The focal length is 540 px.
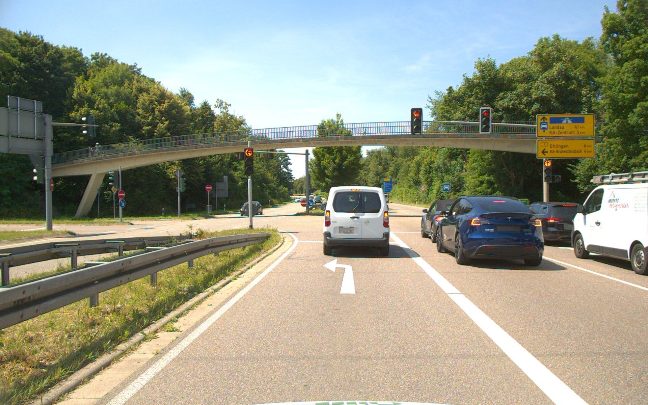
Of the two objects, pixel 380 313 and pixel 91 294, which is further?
pixel 380 313

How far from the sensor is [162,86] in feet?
225

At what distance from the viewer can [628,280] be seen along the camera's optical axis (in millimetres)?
10498

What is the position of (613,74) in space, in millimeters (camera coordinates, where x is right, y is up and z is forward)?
(16400, 6871, 31467)

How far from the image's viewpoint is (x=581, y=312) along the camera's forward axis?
24.6ft

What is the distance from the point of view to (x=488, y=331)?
6.34 meters

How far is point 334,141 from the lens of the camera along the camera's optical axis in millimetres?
46261

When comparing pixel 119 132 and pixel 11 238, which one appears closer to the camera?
pixel 11 238

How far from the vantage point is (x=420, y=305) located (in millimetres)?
7847

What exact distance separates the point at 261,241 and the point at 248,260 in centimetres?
427

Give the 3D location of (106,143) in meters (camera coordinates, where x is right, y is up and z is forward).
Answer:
(-24.77, 5.86, 60.55)

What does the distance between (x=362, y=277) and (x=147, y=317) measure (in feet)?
16.5

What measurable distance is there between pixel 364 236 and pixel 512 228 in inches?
150

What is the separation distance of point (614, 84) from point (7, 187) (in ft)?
171

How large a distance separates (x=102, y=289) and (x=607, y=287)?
27.2 feet

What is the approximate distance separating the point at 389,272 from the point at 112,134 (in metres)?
56.7

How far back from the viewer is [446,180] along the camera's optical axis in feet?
214

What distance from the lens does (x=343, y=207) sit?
15894 mm

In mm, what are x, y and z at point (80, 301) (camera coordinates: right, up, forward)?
(-2578, -1010, 5640)

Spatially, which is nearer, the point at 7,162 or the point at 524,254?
the point at 524,254

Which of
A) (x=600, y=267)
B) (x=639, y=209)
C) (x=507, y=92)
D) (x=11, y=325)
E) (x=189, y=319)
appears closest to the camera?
(x=11, y=325)

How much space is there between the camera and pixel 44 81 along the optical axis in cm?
5953

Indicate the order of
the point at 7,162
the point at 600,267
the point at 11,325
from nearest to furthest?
the point at 11,325, the point at 600,267, the point at 7,162
